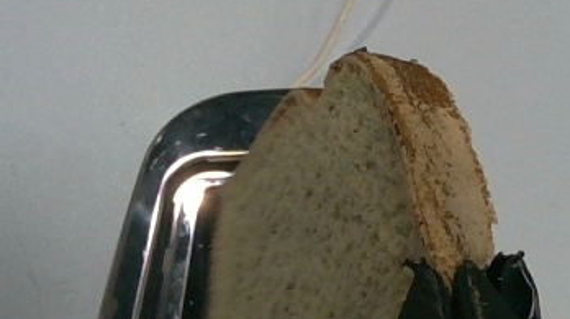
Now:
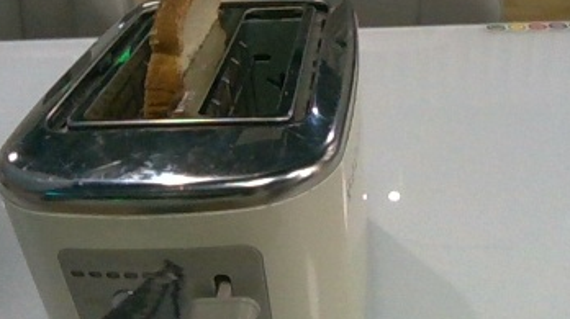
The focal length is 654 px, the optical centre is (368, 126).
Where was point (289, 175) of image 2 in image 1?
out of view
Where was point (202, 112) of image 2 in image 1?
out of view
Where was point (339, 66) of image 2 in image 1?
out of view
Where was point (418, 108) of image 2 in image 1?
[490, 80]
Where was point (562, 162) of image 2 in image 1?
out of view
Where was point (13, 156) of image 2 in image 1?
out of view
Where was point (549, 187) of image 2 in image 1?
out of view
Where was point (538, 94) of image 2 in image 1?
out of view
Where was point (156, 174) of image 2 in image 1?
out of view
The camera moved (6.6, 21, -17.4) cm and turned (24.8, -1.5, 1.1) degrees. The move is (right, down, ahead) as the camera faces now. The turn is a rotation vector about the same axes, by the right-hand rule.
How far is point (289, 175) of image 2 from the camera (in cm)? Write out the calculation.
In image 1: out of view, so can't triangulate
Depth by eye: about 25.6 cm
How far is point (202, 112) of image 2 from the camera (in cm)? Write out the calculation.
In image 1: out of view, so can't triangulate
Depth by eye: about 30.5 cm
